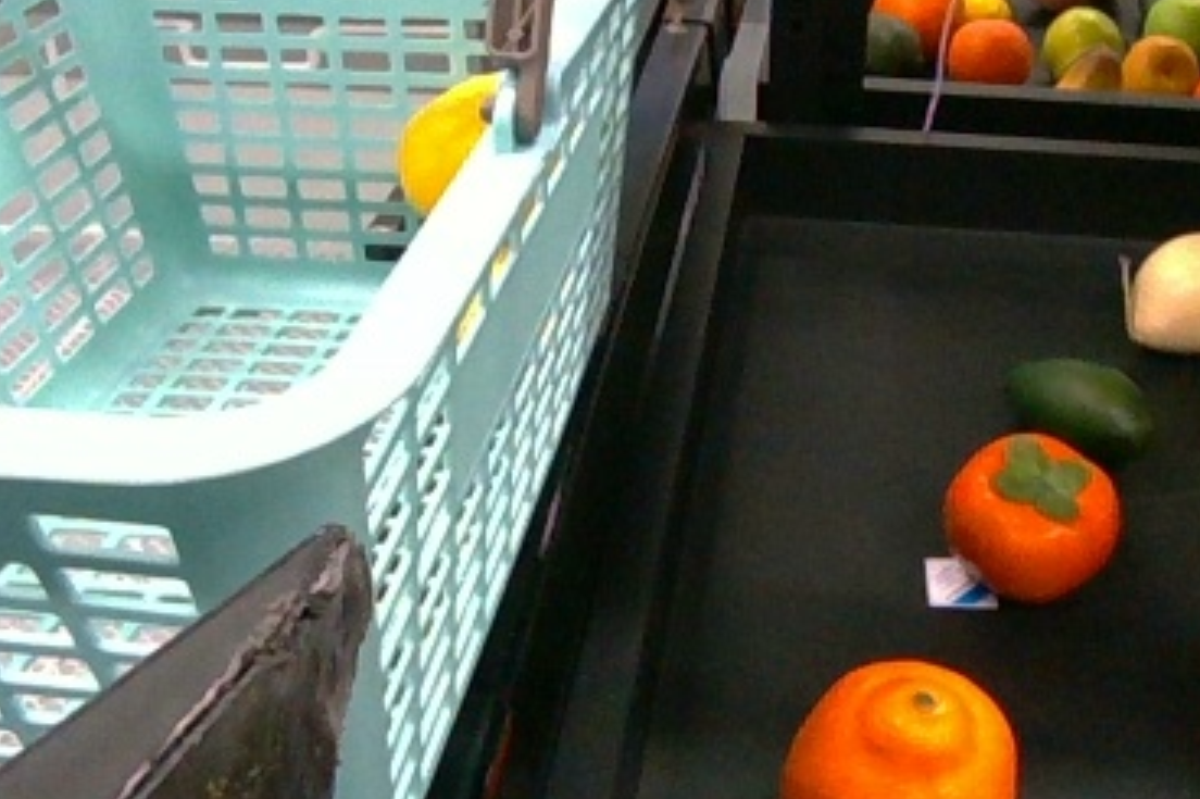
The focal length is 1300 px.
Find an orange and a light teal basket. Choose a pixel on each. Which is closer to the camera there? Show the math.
Orange: at (898, 787), depth ≈ 47.3 cm
Light teal basket: at (89, 360), depth ≈ 53.5 cm
Depths: 47.3 < 53.5
Answer: orange
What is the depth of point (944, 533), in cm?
70.2
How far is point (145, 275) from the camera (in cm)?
57.9
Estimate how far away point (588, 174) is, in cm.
42.8
